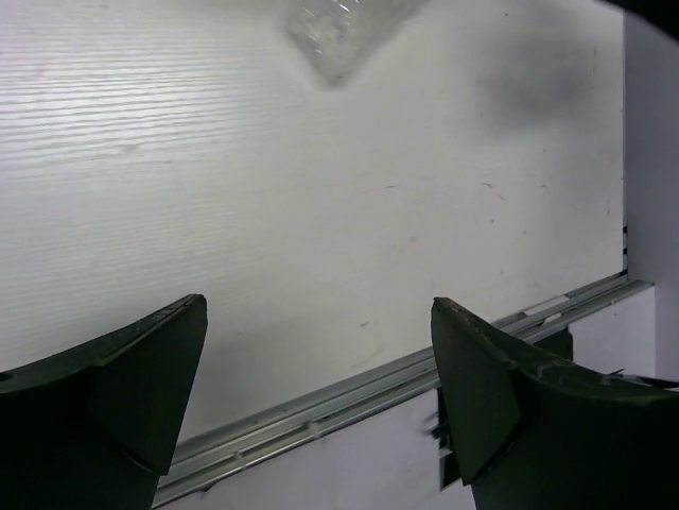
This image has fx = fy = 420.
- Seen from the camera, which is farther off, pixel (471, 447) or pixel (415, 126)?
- pixel (415, 126)
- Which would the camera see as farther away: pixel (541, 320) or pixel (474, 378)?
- pixel (541, 320)
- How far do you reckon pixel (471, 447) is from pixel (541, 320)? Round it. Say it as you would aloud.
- forty-two centimetres
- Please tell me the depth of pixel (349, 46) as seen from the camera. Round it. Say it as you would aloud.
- thirty-two centimetres
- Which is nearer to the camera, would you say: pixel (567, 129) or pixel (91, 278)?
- pixel (91, 278)
